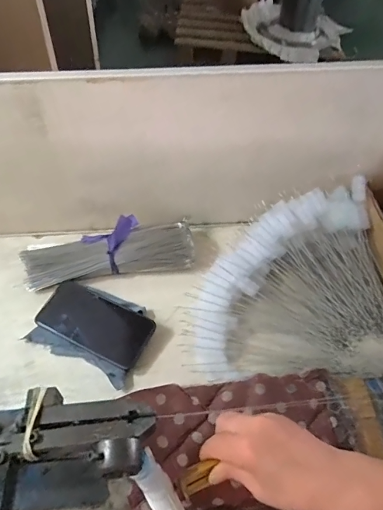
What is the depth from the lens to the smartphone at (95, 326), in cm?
54.3
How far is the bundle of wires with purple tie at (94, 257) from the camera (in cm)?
59.2
